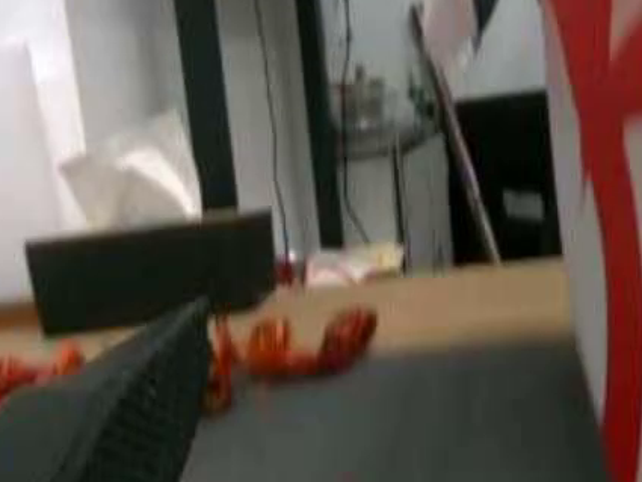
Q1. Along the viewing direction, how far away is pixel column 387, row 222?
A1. 1925 millimetres

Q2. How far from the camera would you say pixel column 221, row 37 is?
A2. 1051 millimetres

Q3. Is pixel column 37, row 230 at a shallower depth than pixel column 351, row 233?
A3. Yes

